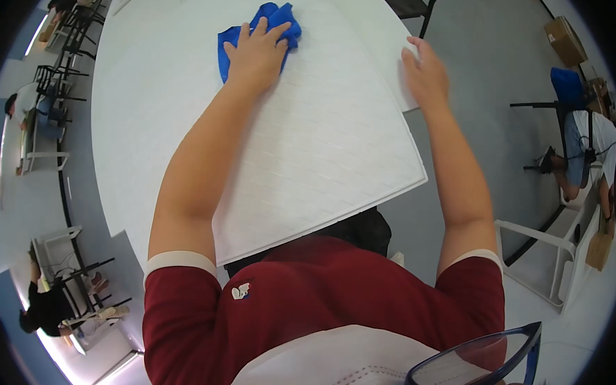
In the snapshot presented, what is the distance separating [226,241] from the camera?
12.54 inches

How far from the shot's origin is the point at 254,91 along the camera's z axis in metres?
0.249

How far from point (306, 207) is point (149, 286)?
0.754 ft

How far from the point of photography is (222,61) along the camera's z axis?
283 mm

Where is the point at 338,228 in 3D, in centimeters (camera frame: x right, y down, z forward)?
(6.8, 7.9, 46.1)

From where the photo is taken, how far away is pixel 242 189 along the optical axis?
1.009 feet

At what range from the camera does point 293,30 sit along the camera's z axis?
0.847ft

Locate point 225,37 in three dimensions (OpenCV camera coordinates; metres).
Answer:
(-0.141, -0.269, 0.278)

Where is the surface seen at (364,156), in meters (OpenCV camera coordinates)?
(0.079, -0.050, 0.292)

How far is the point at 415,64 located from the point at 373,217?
0.368 meters

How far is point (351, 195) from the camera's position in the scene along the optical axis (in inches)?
11.76

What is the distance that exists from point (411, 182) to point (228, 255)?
30.7cm

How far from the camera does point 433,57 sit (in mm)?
228

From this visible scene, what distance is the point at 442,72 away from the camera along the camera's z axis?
0.237 meters

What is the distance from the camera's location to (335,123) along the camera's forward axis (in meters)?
0.291
